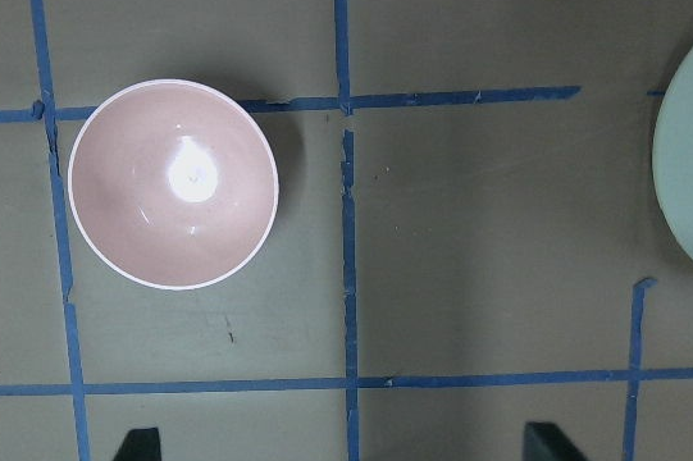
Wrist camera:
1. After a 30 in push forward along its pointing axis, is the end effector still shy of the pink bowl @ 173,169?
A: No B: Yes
A
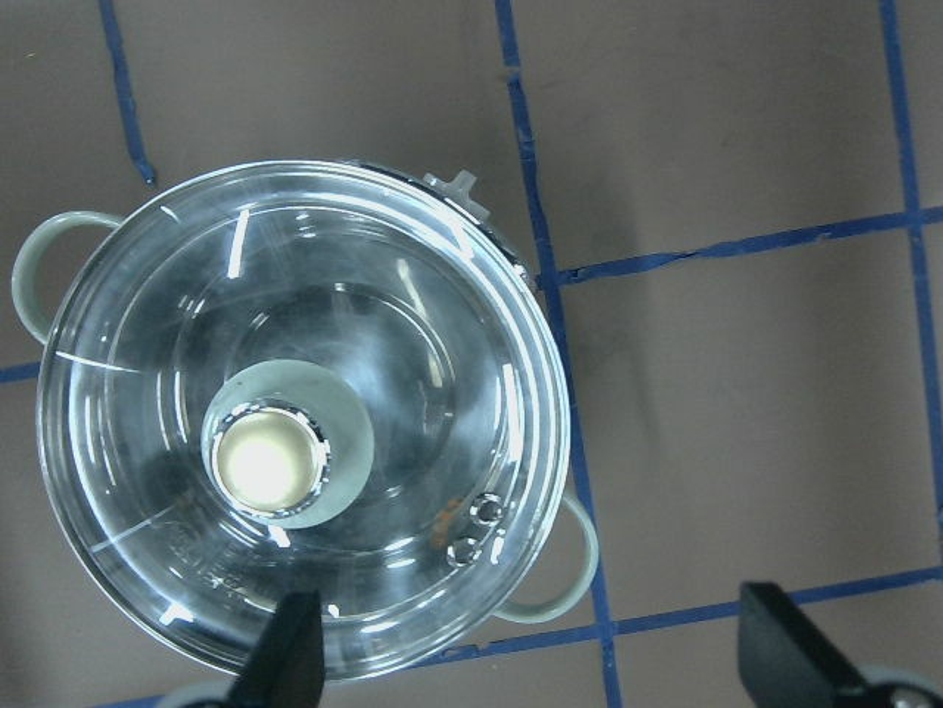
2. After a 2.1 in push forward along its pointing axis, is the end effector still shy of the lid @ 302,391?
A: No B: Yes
B
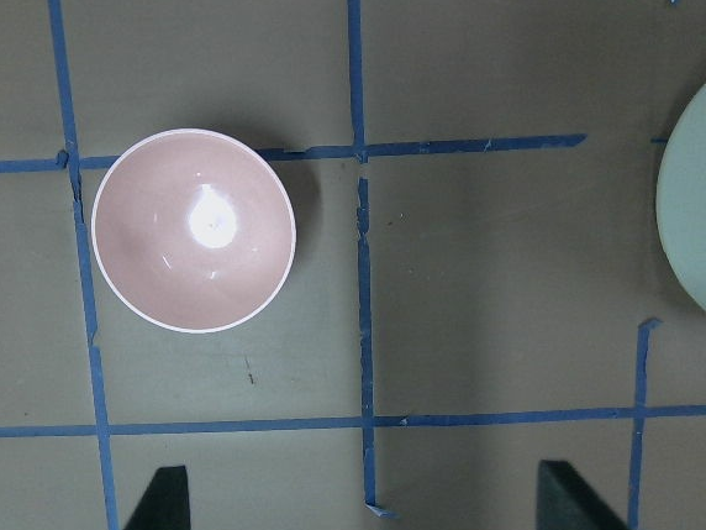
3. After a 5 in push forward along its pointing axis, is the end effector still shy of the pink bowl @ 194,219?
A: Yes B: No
A
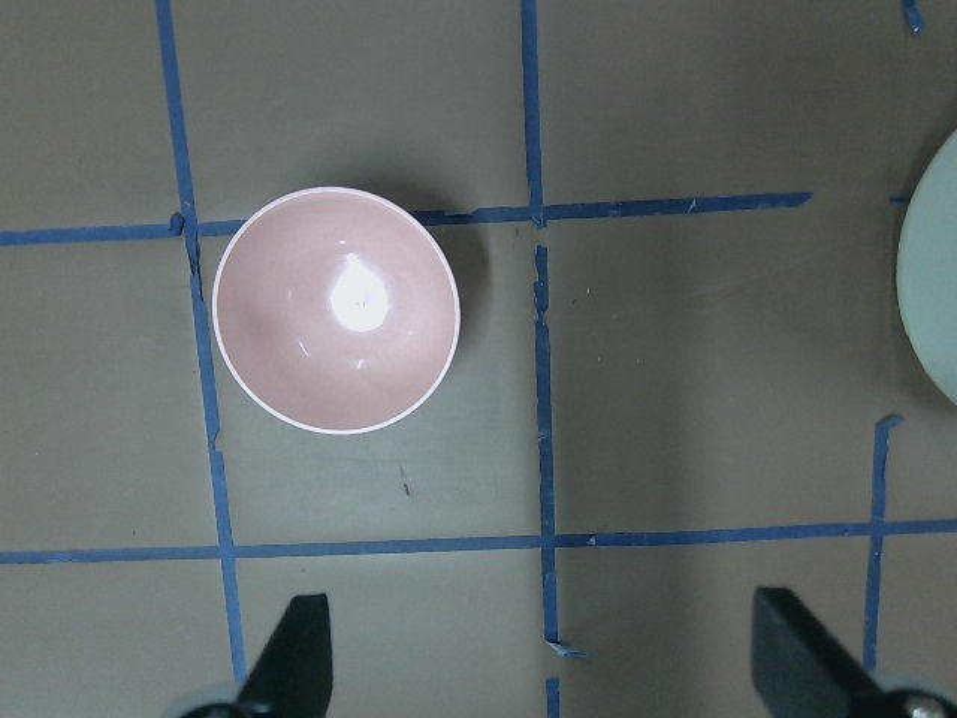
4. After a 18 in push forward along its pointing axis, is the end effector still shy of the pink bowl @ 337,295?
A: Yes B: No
B
